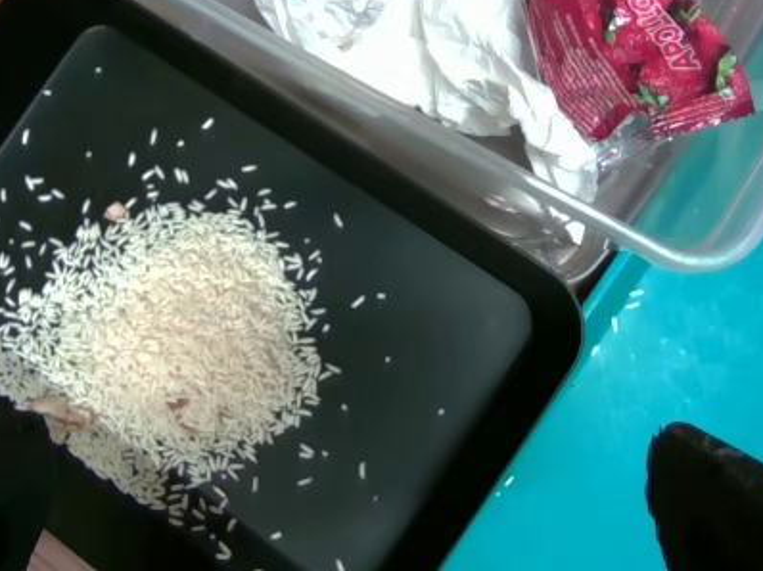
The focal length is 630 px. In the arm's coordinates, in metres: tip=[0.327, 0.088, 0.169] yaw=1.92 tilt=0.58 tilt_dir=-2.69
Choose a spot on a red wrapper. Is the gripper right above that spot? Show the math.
Red wrapper: at (635, 56)
Where the gripper would land: (380, 355)
Gap right in the picture ≈ 0.088 m
Gap up in the picture ≈ 0.105 m
Picture right, in the arm's axes = (cos(yaw), sin(yaw)) = (cos(1.92), sin(1.92)) = (-0.342, 0.940)
Picture up, in the arm's axes = (-sin(yaw), cos(yaw)) = (-0.940, -0.342)
Move = gap right × picture right + gap up × picture up = 0.088 × (-0.342, 0.940) + 0.105 × (-0.940, -0.342) = (-0.129, 0.047) m
New position = tip + move = (0.327, 0.088) + (-0.129, 0.047) = (0.198, 0.135) m
Distance to move = √((-0.129)² + 0.047²) = 0.137 m
Lined up (within 0.02 m)? 0.137 ≥ 0.02, so no
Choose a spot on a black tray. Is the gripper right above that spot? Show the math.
Black tray: at (474, 324)
Where the gripper would land: (380, 355)
Gap right in the picture ≈ 0.040 m
Gap up in the picture ≈ 0.014 m
Picture right, in the arm's axes = (cos(yaw), sin(yaw)) = (cos(1.92), sin(1.92)) = (-0.342, 0.940)
Picture up, in the arm's axes = (-sin(yaw), cos(yaw)) = (-0.940, -0.342)
Move = gap right × picture right + gap up × picture up = 0.040 × (-0.342, 0.940) + 0.014 × (-0.940, -0.342) = (-0.027, 0.033) m
New position = tip + move = (0.327, 0.088) + (-0.027, 0.033) = (0.300, 0.121) m
Distance to move = √((-0.027)² + 0.033²) = 0.043 m
Lined up (within 0.02 m)? 0.043 ≥ 0.02, so no
